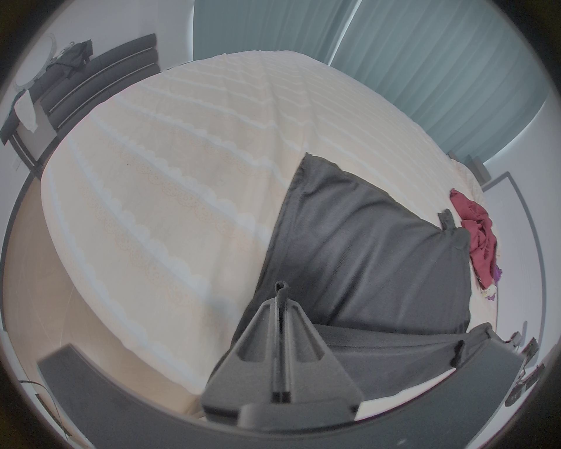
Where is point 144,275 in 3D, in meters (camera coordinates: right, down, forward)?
(-0.129, 0.049, 0.111)

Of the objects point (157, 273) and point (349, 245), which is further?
point (349, 245)

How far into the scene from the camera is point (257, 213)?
0.535 feet

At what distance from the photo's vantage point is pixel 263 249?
150 millimetres

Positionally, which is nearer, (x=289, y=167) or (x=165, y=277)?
(x=165, y=277)

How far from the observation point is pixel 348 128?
30.6 cm

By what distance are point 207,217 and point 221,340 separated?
120 millimetres

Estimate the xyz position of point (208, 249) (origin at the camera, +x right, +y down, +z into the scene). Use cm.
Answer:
(-6.8, 2.4, 13.8)

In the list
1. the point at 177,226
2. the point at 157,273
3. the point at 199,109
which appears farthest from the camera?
the point at 199,109

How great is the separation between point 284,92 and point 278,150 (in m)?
0.253

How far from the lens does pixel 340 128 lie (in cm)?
29.4

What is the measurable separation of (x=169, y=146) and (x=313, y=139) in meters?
0.232

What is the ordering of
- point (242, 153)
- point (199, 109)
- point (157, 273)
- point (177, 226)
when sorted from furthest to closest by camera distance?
point (199, 109), point (242, 153), point (177, 226), point (157, 273)

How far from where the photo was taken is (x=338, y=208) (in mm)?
178

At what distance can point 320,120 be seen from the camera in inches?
11.27

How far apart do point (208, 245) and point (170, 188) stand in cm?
8.6

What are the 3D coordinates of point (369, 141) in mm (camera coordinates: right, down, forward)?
(222, -206, 312)

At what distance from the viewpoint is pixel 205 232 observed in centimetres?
14.3

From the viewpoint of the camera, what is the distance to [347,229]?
6.91 inches

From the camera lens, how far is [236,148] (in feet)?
0.642

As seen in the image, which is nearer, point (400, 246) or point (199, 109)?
point (400, 246)

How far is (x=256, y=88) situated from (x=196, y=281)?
41.6cm

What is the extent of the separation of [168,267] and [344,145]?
340mm
